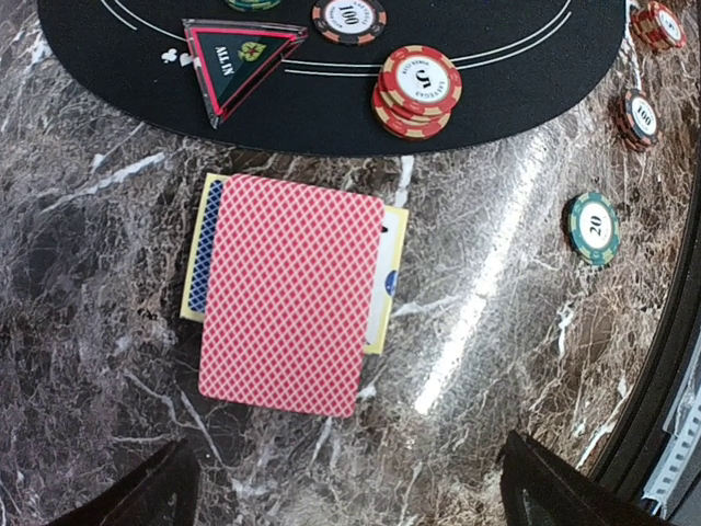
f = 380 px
Input: If the red-backed card deck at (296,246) were mistakenly moved to exactly where the green chip at (595,229) is, would it shift to the left or right?
Output: right
Input: Suppose the green chip at (595,229) gets packed so it sits right over the red-backed card deck. In the photo, does the green chip at (595,229) move left or right?
Output: left
